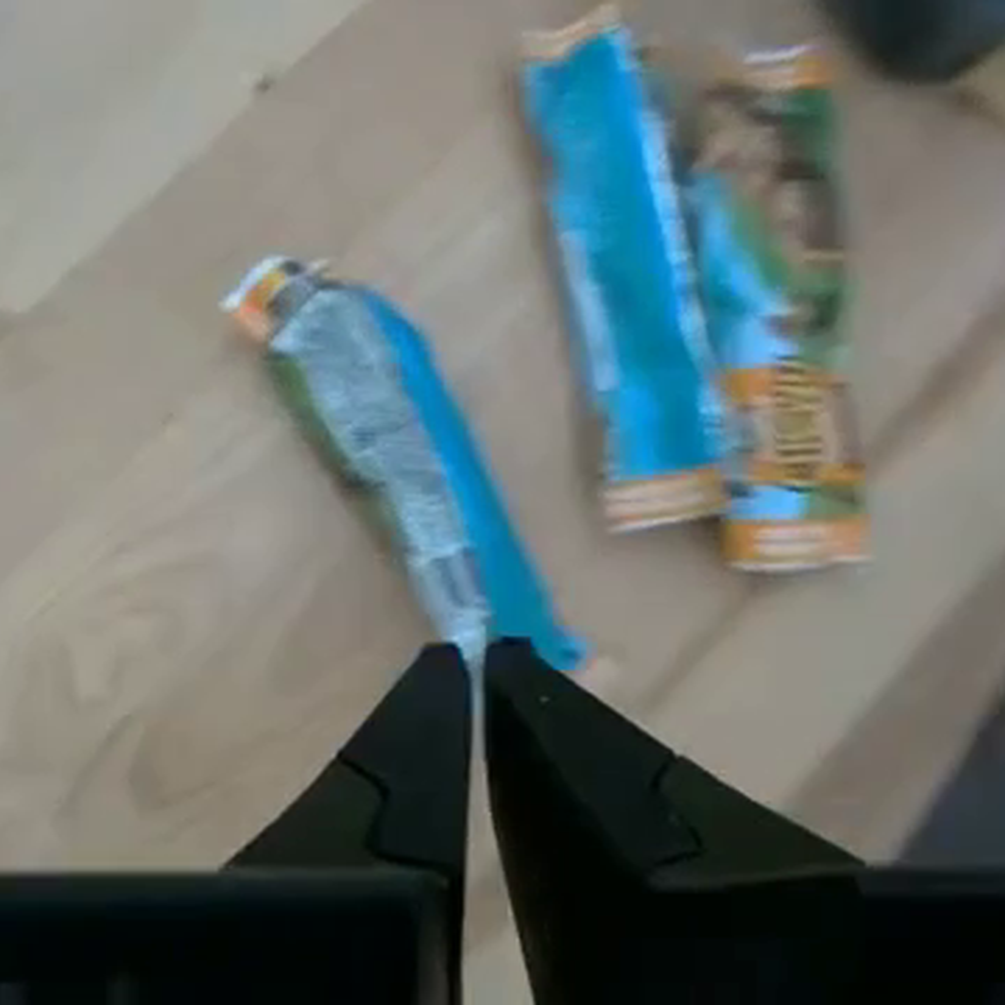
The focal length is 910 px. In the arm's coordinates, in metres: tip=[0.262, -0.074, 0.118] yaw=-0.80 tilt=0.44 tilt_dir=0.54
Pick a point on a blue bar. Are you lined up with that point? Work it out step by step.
Blue bar: pixel (403, 464)
Spot straight below the gripper: (365, 620)
Error right in the picture ≈ 0.008 m
Error up in the picture ≈ 0.040 m
Picture right, in the arm's axes = (cos(yaw), sin(yaw)) = (cos(-0.80), sin(-0.80)) = (0.697, -0.717)
Picture up, in the arm's axes = (-sin(yaw), cos(yaw)) = (0.717, 0.697)
Move = error right · picture right + error up · picture up = 0.008 · (0.697, -0.717) + 0.040 · (0.717, 0.697) = (0.034, 0.022) m
Goal = tip + move = (0.262, -0.074) + (0.034, 0.022) = (0.296, -0.052) m
Length of the move = √(0.034² + 0.022²) = 0.040 m
Lined up (within 0.02 m)? 0.040 ≥ 0.02, so no
